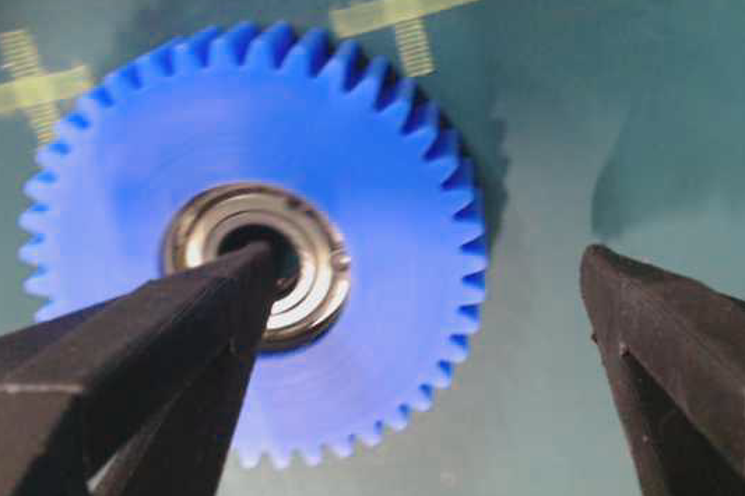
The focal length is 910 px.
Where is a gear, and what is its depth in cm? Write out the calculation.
Location: (371, 165)
Edge pixels: (82, 98), (459, 362)
Apparent size = √((459 − 82)² + (362 − 98)²) = 460 px
Physical size ≈ 8.0 cm
Distance = focal length × physical size / apparent size = 910 × 8.0 / 460 = 15.8 cm
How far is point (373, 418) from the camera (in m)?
0.173
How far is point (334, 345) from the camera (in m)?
0.168
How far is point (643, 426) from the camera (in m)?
0.126
